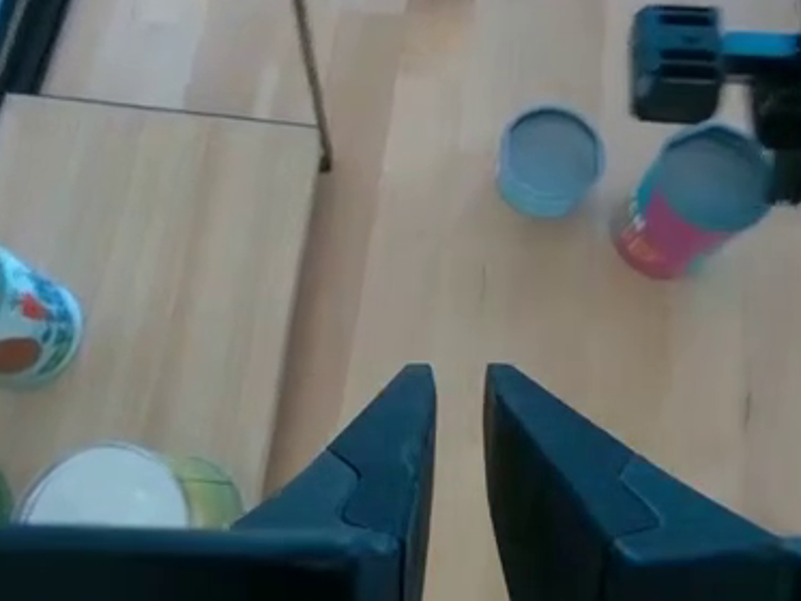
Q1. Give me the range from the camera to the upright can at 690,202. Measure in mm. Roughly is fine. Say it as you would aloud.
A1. Three hundred sixty-two millimetres.

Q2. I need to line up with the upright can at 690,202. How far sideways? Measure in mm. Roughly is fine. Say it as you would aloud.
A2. Right one hundred forty-five millimetres.

